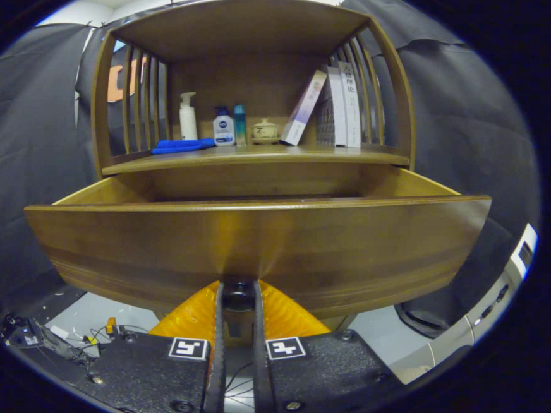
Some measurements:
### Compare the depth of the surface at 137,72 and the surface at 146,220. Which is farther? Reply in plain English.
The surface at 137,72.

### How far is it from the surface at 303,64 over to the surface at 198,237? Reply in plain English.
That's roughly 0.680 m.

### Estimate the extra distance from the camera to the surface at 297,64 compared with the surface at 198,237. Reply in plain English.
0.371 m farther.

